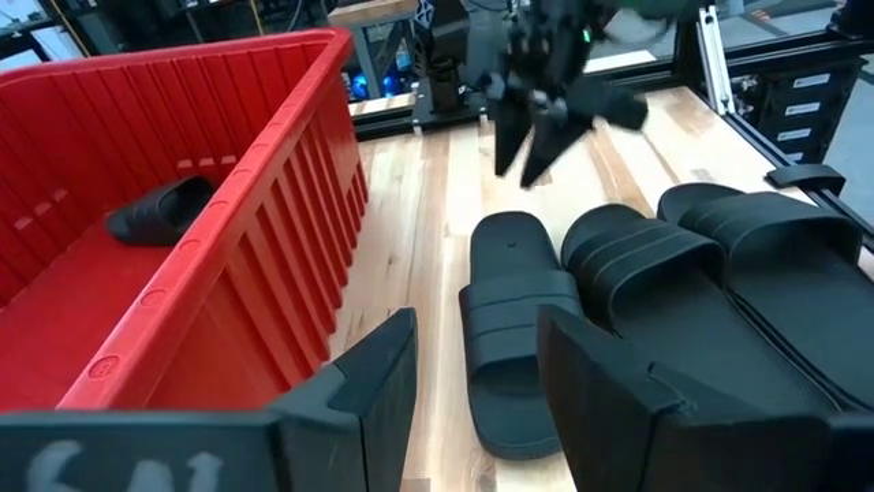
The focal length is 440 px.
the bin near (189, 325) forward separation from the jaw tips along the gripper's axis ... 6 centimeters
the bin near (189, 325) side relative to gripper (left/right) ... left
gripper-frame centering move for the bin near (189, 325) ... left 11 centimeters / down 3 centimeters
